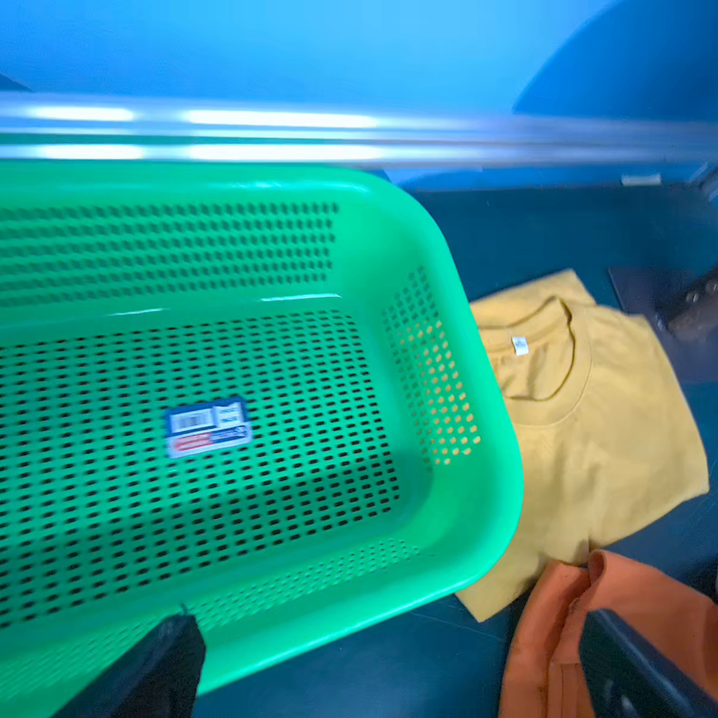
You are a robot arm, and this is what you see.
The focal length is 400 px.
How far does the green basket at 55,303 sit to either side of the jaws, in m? Left: 0.230 metres.
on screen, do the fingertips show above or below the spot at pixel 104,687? Above.
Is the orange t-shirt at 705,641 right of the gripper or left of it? Right.
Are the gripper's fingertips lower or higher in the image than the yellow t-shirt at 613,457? Lower.
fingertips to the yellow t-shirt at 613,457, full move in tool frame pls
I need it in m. Right: 0.195 metres, down: 0.137 metres, forward: 0.226 metres.
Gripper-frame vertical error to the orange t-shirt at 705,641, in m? Down: 0.221 metres.
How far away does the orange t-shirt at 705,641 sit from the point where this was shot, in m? Approx. 0.305 metres.
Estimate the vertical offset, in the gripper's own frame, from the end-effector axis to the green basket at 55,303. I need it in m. Up: 0.005 metres.
